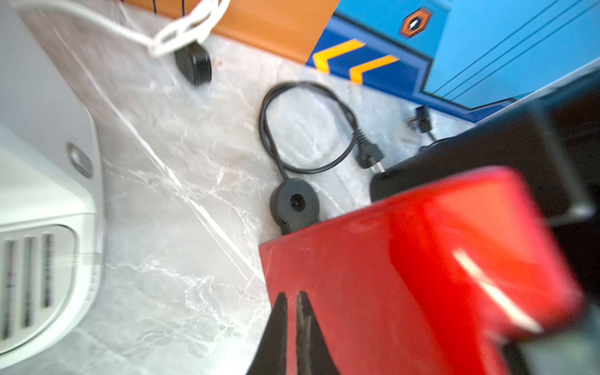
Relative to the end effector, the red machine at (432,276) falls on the right.
